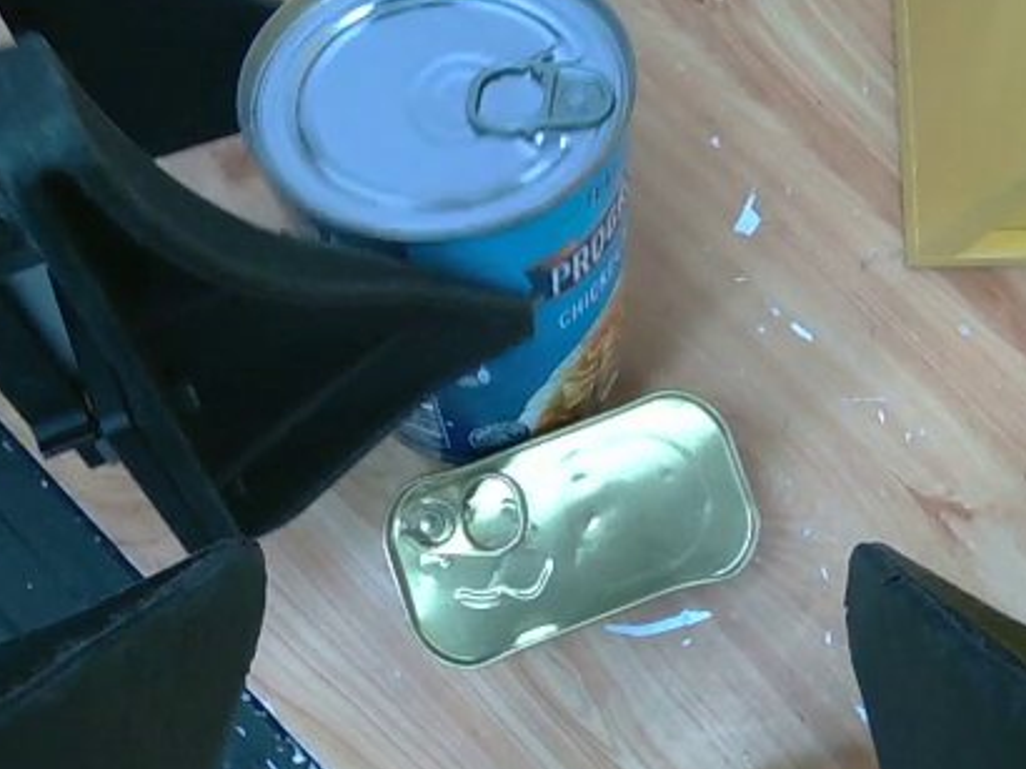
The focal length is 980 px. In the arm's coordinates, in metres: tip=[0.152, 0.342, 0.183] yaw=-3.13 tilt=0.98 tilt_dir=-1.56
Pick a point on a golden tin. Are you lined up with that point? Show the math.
Golden tin: pixel (519, 547)
Spot straight below the gripper: (570, 560)
Offset right in the image ≈ -0.014 m
Offset up in the image ≈ 0.003 m
Image right, in the arm's axes = (cos(yaw), sin(yaw)) = (cos(-3.13), sin(-3.13)) = (-1.000, -0.012)
Image up, in the arm's axes = (-sin(yaw), cos(yaw)) = (0.012, -1.000)
Move = offset right × image right + offset up × image up = -0.014 × (-1.000, -0.012) + 0.003 × (0.012, -1.000) = (0.014, -0.003) m
Target = tip + move = (0.152, 0.342) + (0.014, -0.003) = (0.166, 0.339) m
Distance to move = √(0.014² + (-0.003)²) = 0.014 m
Lined up (within 0.02 m)? 0.014 < 0.02, so yes
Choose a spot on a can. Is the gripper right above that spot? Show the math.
Can: pixel (436, 103)
Spot straight below the gripper: (570, 560)
Offset right in the image ≈ -0.026 m
Offset up in the image ≈ 0.095 m
Image right, in the arm's axes = (cos(yaw), sin(yaw)) = (cos(-3.13), sin(-3.13)) = (-1.000, -0.012)
Image up, in the arm's axes = (-sin(yaw), cos(yaw)) = (0.012, -1.000)
Move = offset right × image right + offset up × image up = -0.026 × (-1.000, -0.012) + 0.095 × (0.012, -1.000) = (0.027, -0.095) m
Target = tip + move = (0.152, 0.342) + (0.027, -0.095) = (0.179, 0.247) m
Distance to move = √(0.027² + (-0.095)²) = 0.099 m
Lined up (within 0.02 m)? 0.099 ≥ 0.02, so no
